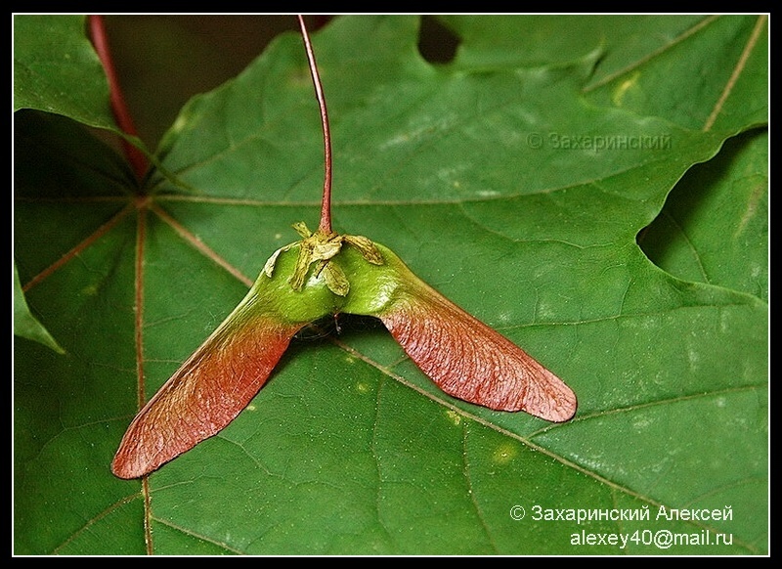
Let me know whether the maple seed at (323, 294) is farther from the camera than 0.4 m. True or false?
false
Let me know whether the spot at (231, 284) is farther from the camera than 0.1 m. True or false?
true
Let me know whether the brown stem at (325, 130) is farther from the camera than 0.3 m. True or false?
false
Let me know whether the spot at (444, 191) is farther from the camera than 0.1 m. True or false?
true
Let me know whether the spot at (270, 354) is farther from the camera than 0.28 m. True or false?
false
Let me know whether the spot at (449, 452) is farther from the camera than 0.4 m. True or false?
false
